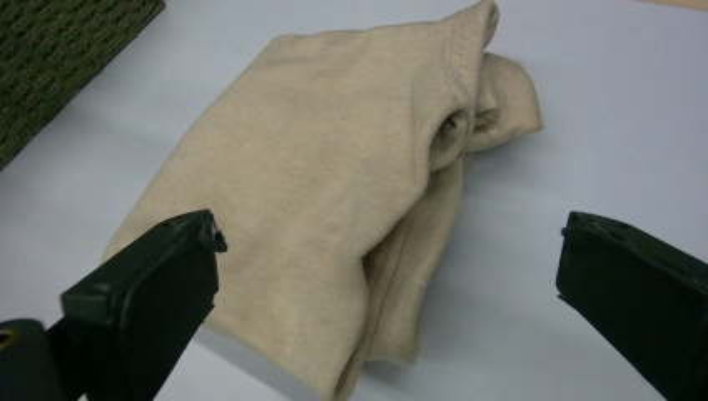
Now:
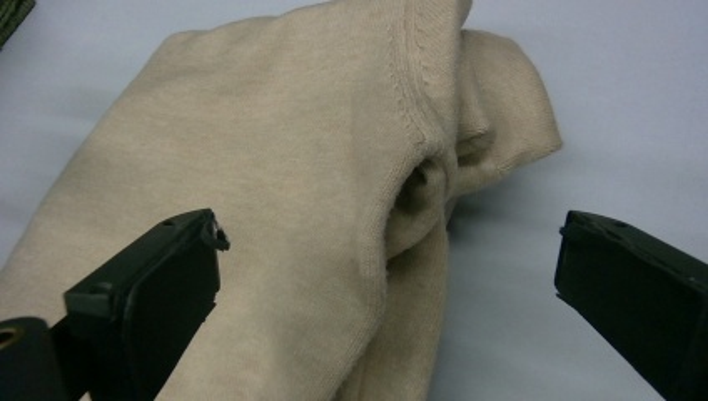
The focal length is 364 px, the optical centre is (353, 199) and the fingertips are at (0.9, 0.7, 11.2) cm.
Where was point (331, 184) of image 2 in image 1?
[393, 130]
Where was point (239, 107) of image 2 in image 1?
[331, 85]
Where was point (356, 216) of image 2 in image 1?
[409, 146]
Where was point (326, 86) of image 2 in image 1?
[394, 75]
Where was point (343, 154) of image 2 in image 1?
[403, 113]
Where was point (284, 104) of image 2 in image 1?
[363, 85]
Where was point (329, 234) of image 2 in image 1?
[392, 156]
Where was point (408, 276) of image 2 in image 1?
[436, 191]
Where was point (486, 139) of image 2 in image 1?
[493, 114]
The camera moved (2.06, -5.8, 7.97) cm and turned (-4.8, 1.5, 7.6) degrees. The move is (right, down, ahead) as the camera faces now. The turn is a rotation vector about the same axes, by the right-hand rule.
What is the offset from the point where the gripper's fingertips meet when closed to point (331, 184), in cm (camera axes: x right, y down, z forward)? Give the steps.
Match in image 1: (393, 130)
Lens distortion: small
Without the rotation = (393, 130) rotated by (4.8, -1.5, -7.6) degrees = (372, 94)
Disparity in y = 94 - 184 = -90 px
Pixels from centre = 94 - 199 = -105 px
Depth = (focal length * move down - pixels from centre * move ahead) / disparity = (364 * (-5.8) - (-105) * 7.97) / (-90) = (-2111.2 - (-836.85)) / (-90) = -1274.35 / (-90) = 14.2 cm
Right of the camera = (x - centre x) * depth / focal length = (331 - 353) * 14.2 / 364 = -0.9 cm
Down from the camera = (y - centre y) * depth / focal length = (184 - 199) * 14.2 / 364 = -0.6 cm
Offset = (right, down, depth) - fingertips = (-0.9, -0.6, 14.2) - (0.9, 0.7, 11.2) = (-1.8, -1.3, 3.0) cm
Between the fingers? no
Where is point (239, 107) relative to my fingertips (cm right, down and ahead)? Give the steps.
Match in image 1: (331, 85)
Lens distortion: small
Without the rotation = (331, 85) rotated by (4.8, -1.5, -7.6) degrees = (303, 55)
Disparity in x = 303 - 239 = 64 px
Pixels from centre = 303 - 353 = -50 px
Depth = (focal length * move right - pixels from centre * move ahead) / disparity = (364 * 2.06 - (-50) * 7.97) / 64 = (749.84 - (-398.5)) / 64 = 1148.34 / 64 = 17.9 cm
Right of the camera = (x - centre x) * depth / focal length = (239 - 353) * 17.9 / 364 = -5.6 cm
Down from the camera = (y - centre y) * depth / focal length = (107 - 199) * 17.9 / 364 = -4.5 cm
Offset = (right, down, depth) - fingertips = (-5.6, -4.5, 17.9) - (0.9, 0.7, 11.2) = (-6.5, -5.2, 6.7) cm
Between the fingers? no
